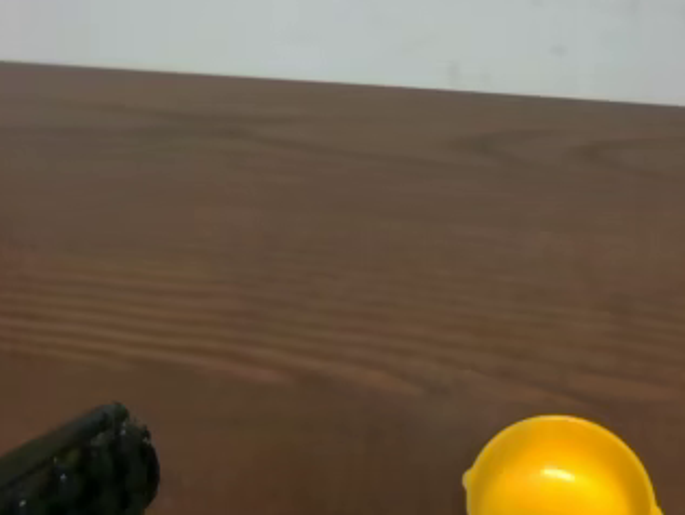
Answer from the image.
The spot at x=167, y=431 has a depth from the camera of 31.9cm.
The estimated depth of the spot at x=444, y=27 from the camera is 57.0cm.
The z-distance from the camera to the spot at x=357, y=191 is 47.0cm.
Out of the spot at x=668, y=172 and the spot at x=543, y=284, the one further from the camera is the spot at x=668, y=172.
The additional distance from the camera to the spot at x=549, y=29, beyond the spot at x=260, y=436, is 23.7cm.
